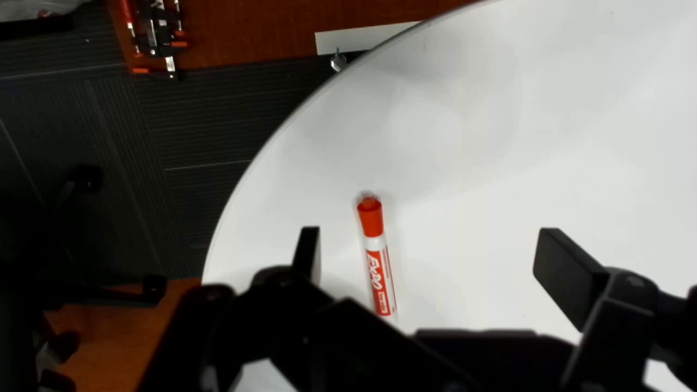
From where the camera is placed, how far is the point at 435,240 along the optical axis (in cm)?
31.4

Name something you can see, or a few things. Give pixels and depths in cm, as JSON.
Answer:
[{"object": "marker", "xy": [378, 266], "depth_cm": 30.8}]

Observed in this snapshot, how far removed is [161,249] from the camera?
3.801ft

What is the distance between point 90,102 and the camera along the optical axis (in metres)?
0.96

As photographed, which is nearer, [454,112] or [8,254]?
[454,112]

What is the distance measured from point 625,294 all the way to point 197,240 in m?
1.16

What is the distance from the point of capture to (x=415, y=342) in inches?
3.31

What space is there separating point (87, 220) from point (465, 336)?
1.27 m

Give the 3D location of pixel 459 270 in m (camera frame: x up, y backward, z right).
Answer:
(-0.060, -0.329, 0.089)

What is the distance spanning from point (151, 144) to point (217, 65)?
10.99 inches

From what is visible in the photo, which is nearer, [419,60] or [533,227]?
[419,60]

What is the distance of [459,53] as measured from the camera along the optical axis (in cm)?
23.0

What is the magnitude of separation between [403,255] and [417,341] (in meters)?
0.24

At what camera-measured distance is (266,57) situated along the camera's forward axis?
2.995 ft

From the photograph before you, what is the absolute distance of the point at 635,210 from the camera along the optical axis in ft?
1.00

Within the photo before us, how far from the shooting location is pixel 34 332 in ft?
3.02

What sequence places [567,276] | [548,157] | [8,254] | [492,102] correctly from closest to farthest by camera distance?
[567,276], [492,102], [548,157], [8,254]

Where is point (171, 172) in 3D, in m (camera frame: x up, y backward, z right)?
(0.065, -1.051, -0.474)
